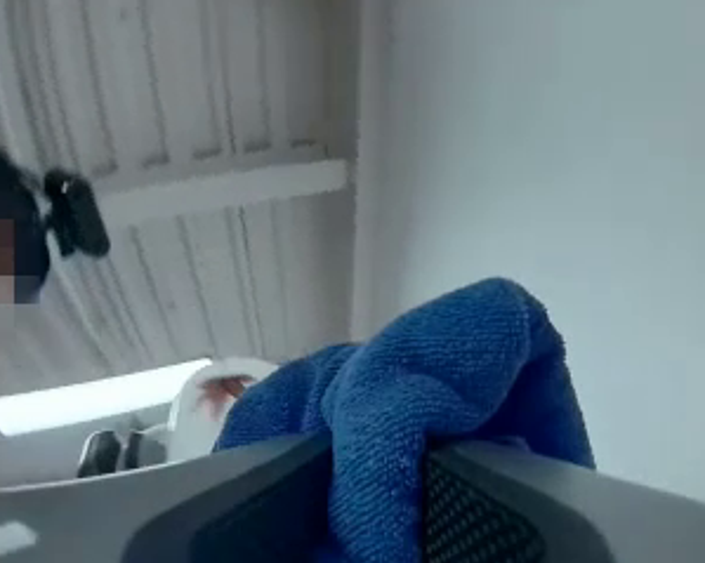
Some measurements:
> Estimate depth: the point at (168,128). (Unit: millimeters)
1430 mm
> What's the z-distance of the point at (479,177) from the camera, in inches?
40.1 in
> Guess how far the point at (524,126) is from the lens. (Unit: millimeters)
812 mm
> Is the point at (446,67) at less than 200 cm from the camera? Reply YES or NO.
YES
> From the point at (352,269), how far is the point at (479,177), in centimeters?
93.6 cm
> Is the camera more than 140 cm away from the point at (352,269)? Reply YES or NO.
YES
